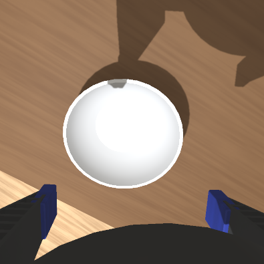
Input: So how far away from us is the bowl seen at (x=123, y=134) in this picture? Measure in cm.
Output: Around 27.3 cm
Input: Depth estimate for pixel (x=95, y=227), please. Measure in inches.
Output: Around 13.1 in
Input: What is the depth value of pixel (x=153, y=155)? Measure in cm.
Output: Around 27.1 cm
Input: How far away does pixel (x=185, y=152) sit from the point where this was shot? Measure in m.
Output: Around 0.284 m
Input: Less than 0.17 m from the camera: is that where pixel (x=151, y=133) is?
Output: No
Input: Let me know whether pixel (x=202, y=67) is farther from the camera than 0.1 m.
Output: Yes
